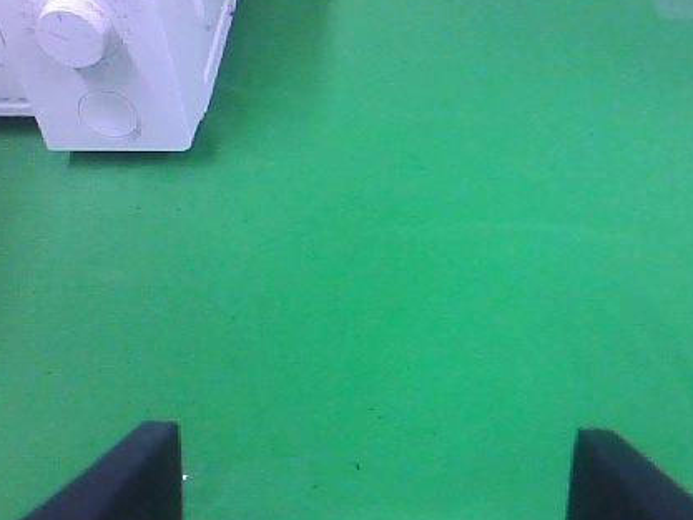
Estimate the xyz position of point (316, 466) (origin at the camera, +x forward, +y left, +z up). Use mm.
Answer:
(388, 14, -96)

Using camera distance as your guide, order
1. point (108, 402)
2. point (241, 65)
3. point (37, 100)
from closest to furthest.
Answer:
point (108, 402) < point (37, 100) < point (241, 65)

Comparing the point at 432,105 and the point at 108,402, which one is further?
the point at 432,105

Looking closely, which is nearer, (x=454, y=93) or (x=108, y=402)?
(x=108, y=402)

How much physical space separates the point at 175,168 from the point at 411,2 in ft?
0.816

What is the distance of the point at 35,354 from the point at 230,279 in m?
0.108

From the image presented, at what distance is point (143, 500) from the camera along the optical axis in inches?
3.70

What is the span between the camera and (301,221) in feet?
1.646

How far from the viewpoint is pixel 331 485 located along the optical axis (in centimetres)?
38.1

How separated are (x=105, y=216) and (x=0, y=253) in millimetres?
62

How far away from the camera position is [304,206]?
1.676 ft

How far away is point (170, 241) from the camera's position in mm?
496

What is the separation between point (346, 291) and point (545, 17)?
1.020 ft

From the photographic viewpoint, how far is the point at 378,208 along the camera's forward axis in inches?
19.92

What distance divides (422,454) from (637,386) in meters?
0.114

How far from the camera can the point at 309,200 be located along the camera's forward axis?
1.686 feet

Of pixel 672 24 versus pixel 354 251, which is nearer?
pixel 354 251

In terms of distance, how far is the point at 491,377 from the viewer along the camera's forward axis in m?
0.415

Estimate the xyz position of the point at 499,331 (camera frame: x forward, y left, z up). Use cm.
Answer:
(43.5, -8.1, -3.8)

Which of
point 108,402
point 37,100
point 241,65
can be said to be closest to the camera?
point 108,402

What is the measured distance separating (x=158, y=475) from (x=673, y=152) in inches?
19.48

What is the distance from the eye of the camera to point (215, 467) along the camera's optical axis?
1.284 feet

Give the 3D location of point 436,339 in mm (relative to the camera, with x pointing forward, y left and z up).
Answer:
(434, -47, -42)
